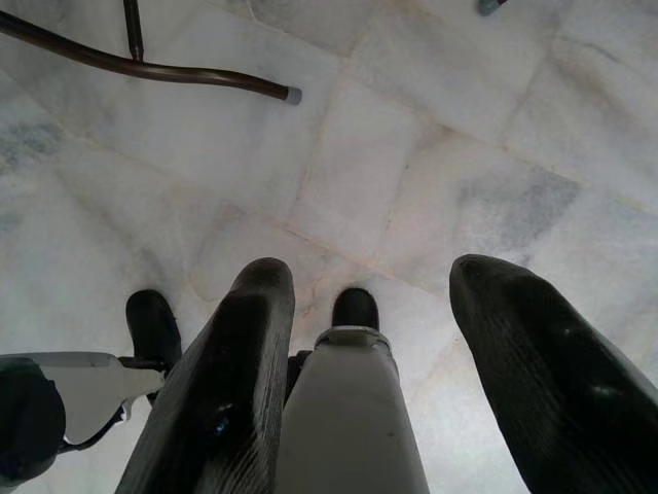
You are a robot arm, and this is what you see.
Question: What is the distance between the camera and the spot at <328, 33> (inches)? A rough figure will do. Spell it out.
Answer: twenty-six inches

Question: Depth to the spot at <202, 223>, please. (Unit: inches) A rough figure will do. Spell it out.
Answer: twenty-six inches

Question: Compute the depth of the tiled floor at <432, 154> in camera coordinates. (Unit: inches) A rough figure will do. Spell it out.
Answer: twenty-six inches

